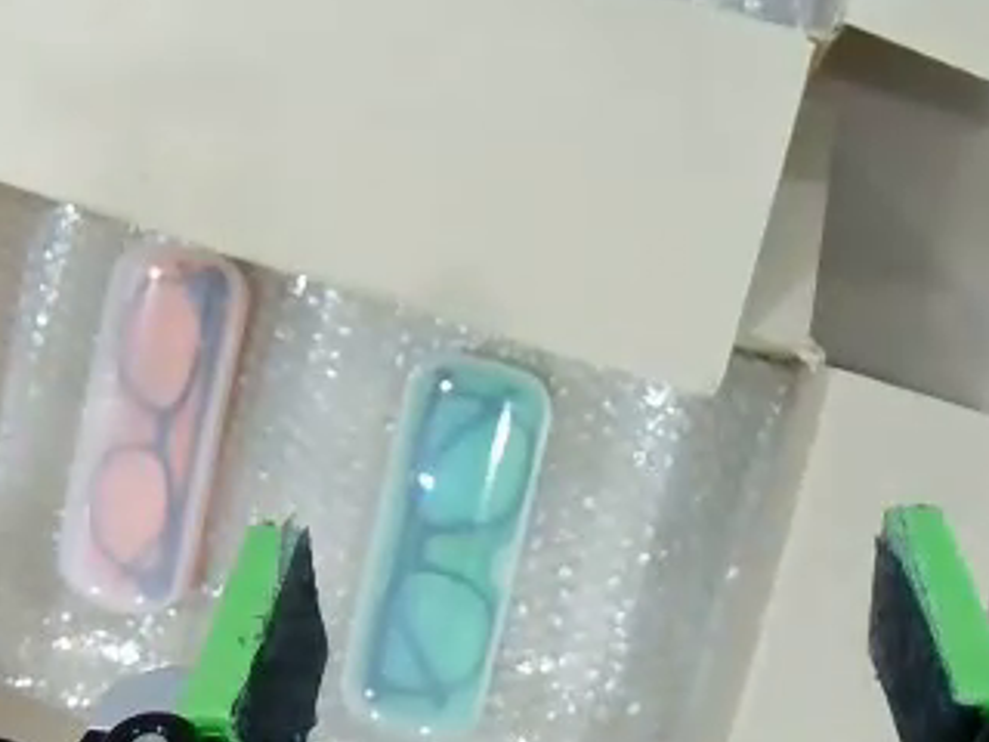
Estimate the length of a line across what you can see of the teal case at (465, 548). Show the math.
Real size ≈ 5.7 cm
Opposite edges: (378, 528), (516, 561)
Size in pixels = √((516 - 378)² + (561 - 528)²) = 142 px
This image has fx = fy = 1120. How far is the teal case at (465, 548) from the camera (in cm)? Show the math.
Distance from the camera = focal length · real size / size in pixels = 1120 · 5.7 / 142 = 45.0 cm
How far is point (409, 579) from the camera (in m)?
0.435
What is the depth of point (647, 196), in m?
0.402
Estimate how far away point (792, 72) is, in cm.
38.2
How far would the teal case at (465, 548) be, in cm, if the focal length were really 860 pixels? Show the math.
Distance from the camera = focal length · real size / size in pixels = 860 · 5.7 / 142 = 34.5 cm
